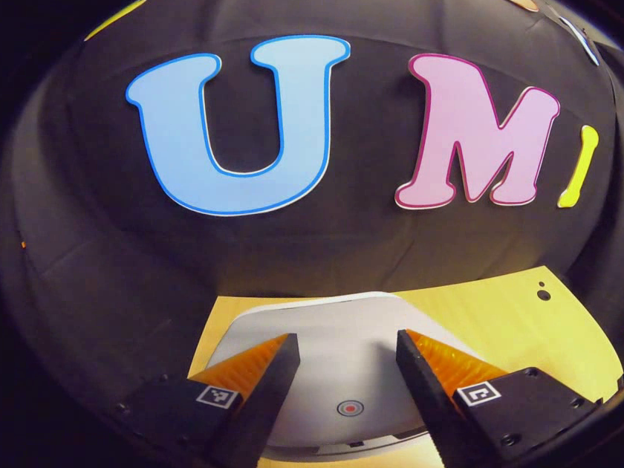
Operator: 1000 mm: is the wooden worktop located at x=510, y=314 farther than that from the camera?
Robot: no
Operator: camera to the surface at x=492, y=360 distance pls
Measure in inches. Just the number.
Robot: 14.1
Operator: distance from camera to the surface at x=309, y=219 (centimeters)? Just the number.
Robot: 40.9
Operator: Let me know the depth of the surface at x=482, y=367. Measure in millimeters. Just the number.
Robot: 75
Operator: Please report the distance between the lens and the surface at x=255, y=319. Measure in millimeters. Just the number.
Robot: 244
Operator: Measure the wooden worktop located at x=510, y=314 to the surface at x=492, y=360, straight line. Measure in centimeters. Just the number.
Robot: 18.5
